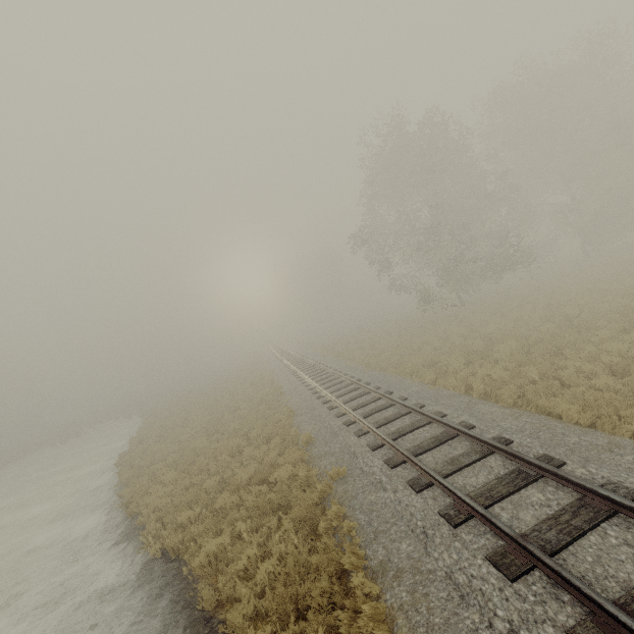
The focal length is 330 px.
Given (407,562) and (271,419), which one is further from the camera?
(271,419)

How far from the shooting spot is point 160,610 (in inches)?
280

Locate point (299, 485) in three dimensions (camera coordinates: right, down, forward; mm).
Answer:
(-519, 4914, 9444)

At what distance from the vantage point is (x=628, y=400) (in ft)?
26.4

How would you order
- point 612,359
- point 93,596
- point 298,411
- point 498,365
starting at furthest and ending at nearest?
1. point 298,411
2. point 498,365
3. point 612,359
4. point 93,596

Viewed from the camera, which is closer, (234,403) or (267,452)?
(267,452)

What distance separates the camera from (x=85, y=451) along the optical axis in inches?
1249

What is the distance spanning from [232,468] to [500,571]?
10.1 metres

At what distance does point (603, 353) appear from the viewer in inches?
408

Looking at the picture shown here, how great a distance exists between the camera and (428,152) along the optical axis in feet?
83.4

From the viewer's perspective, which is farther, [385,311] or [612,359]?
[385,311]

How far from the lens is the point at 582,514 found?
15.7 feet

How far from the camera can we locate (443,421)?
874cm

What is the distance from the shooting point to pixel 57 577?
1024 centimetres

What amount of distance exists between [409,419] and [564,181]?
31.2 m

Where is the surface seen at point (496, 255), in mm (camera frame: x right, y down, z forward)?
(14209, -4836, 25673)

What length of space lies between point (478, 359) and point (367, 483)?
8.92 meters

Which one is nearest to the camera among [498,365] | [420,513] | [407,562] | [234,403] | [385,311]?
[407,562]

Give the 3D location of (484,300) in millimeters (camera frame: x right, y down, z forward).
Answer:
(15129, -1477, 29310)

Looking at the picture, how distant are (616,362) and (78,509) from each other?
22.6m

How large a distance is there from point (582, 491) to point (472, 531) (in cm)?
185

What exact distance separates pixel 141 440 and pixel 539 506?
24082 mm
